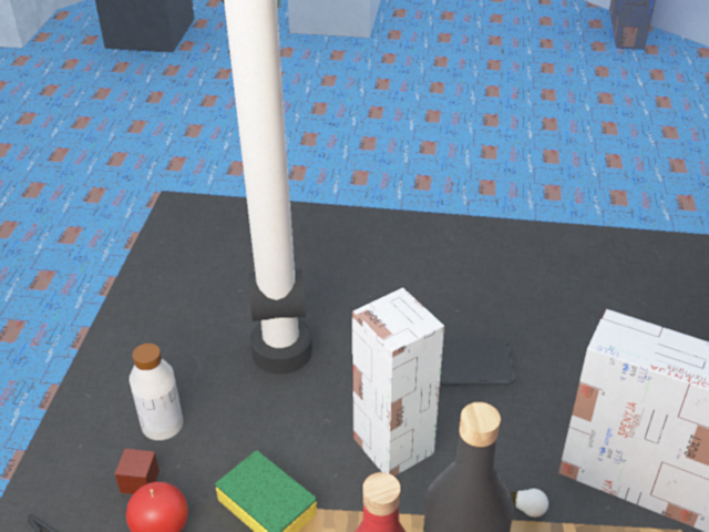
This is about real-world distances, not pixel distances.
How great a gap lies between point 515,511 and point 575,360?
24.9 cm

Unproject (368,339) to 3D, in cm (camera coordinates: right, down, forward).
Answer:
(1.4, 7.5, 91.3)

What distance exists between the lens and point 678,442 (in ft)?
2.952

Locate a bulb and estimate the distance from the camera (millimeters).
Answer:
(531, 501), 957 millimeters

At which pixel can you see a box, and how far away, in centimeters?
[396,380], 90.8 centimeters

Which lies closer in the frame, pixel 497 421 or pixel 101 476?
pixel 497 421

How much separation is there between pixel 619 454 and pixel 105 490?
0.567 metres

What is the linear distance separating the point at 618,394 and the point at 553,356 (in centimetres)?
25.6

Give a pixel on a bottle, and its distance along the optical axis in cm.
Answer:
(155, 394), 100.6 cm

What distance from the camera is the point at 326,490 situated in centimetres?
100.2

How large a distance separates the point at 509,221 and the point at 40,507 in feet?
2.546

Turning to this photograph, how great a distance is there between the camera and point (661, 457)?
0.923m

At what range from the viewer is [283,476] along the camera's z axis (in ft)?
3.215

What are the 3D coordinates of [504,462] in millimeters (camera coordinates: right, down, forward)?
(173, 227, 1029)

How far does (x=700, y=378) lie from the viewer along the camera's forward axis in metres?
0.852

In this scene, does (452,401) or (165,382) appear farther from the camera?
(452,401)

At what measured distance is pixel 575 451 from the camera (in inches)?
38.62

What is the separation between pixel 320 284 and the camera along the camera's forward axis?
49.80 inches

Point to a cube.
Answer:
(136, 470)

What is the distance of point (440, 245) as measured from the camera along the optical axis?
4.358ft

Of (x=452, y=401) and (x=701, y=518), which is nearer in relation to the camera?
(x=701, y=518)
